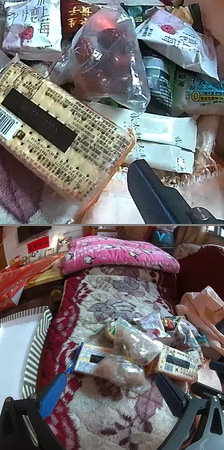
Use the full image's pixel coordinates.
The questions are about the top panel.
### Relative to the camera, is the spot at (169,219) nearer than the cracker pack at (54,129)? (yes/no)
yes

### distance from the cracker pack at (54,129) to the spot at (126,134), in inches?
1.9 inches

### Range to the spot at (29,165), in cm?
15.4 centimetres

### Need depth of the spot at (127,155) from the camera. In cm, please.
18.1 centimetres

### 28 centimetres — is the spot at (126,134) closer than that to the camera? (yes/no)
yes

